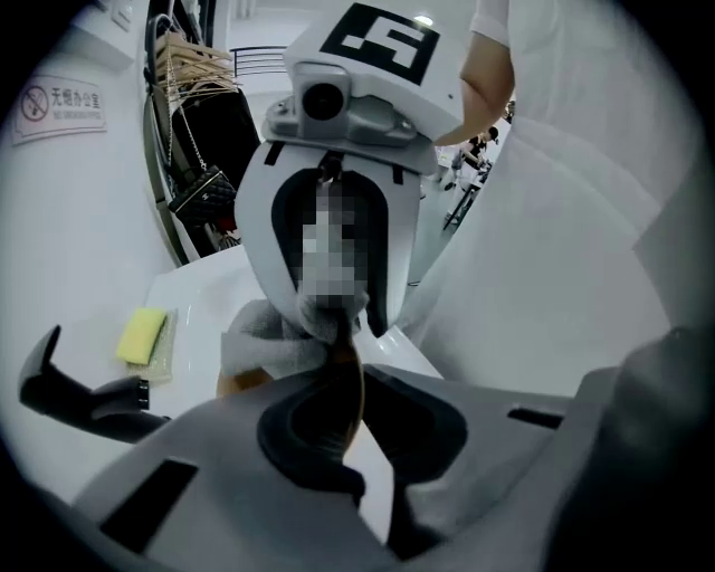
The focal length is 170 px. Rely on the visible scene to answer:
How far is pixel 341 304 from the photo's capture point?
0.305 feet

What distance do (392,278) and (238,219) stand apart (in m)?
0.099

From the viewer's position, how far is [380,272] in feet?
0.330

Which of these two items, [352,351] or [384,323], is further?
[384,323]

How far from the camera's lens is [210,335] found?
21.7 centimetres

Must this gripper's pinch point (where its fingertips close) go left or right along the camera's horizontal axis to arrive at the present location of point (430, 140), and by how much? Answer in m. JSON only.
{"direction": "right", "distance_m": 0.049}

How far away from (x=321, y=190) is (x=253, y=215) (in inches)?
1.73

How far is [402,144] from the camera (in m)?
0.095

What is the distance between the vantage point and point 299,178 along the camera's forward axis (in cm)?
9.1

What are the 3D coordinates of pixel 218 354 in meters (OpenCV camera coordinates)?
(-0.208, 0.108, 0.202)

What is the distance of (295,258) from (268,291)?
24 mm

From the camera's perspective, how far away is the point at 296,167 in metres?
0.089

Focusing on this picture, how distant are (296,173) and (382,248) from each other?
0.071 m

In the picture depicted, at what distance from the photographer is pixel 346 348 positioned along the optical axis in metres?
0.082

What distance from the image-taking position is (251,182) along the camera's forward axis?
83mm

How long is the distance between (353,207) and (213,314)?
0.308m

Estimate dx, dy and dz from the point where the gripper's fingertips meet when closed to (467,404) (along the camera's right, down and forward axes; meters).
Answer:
(0.022, -0.020, -0.075)

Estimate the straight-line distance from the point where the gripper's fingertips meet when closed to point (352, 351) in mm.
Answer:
35

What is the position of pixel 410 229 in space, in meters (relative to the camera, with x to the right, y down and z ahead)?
(0.035, -0.035, 0.104)

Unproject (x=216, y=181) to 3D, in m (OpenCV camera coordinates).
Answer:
(-0.435, -0.319, 0.388)

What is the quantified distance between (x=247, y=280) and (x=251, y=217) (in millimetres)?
277

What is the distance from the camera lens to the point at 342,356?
83 millimetres

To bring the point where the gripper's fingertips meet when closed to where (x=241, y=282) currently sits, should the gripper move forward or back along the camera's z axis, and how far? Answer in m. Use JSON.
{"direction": "forward", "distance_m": 0.195}
